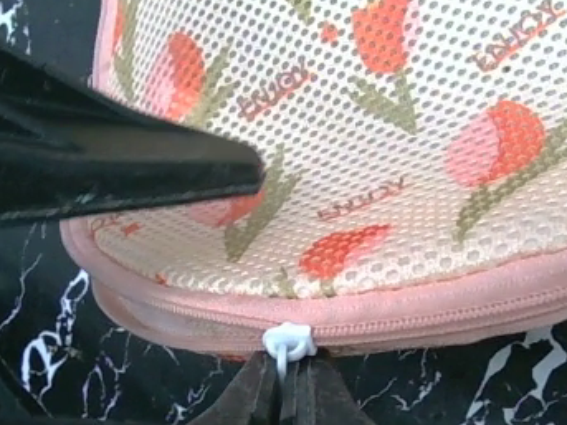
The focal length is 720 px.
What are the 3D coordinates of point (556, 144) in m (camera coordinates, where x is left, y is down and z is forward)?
(-0.055, -0.014, 0.144)

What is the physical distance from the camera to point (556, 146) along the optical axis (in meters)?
0.144

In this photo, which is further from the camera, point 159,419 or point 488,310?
point 159,419

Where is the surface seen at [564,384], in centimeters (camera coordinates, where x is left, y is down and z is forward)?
(-8.8, 5.4, 21.6)

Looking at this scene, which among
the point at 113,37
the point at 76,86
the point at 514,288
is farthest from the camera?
the point at 113,37

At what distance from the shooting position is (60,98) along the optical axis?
0.147m

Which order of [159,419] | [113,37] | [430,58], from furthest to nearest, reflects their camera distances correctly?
1. [159,419]
2. [113,37]
3. [430,58]

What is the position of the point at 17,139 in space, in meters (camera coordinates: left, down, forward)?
(0.043, -0.012, 0.121)

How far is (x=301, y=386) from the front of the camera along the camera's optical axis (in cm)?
12.0

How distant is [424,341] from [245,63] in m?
0.102

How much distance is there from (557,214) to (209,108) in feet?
0.355

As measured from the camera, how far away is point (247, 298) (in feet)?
0.444

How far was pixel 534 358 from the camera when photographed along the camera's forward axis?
0.730 ft

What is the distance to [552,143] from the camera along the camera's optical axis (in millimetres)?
145

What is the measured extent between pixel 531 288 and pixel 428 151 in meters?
0.045

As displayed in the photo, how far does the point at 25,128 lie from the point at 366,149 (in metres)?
0.075

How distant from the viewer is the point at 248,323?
5.33 inches

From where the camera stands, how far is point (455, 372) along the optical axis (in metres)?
0.237

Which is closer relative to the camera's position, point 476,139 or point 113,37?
point 476,139

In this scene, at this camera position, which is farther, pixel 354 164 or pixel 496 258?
pixel 354 164

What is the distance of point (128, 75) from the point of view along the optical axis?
0.224 m

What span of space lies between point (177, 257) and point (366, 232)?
0.131 ft

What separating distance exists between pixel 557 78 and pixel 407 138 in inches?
1.37
